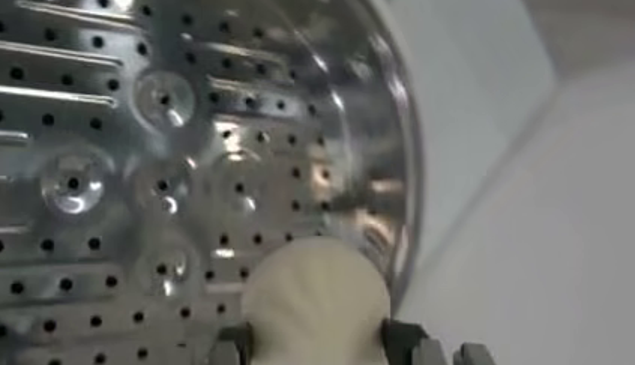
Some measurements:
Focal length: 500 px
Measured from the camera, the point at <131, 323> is 290 millimeters away.
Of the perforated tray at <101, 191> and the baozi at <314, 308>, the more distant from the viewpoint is the perforated tray.
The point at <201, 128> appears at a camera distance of 317 millimeters.
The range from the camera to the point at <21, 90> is 260 millimeters.
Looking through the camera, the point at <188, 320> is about 309 millimeters away.
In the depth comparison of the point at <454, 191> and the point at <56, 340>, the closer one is the point at <56, 340>.
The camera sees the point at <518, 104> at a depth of 710 millimeters.
